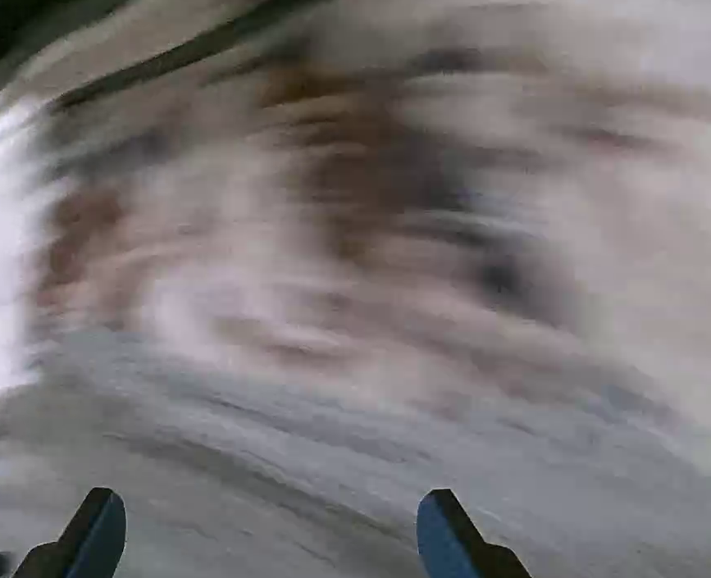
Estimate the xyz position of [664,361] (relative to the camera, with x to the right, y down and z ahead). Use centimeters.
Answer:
(9.5, 1.8, 13.3)

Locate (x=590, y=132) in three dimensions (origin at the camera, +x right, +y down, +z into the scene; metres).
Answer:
(0.075, -0.051, 0.144)

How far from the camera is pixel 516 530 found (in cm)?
14.3

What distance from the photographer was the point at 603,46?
144 mm

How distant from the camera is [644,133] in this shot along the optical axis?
138 millimetres

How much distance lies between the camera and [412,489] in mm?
158

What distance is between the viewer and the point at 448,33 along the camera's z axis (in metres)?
0.163

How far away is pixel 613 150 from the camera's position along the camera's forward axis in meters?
0.141

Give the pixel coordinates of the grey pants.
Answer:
(353,503)

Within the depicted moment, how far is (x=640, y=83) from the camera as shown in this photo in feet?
0.456

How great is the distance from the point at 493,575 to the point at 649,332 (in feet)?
0.318

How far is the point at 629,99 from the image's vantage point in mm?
140
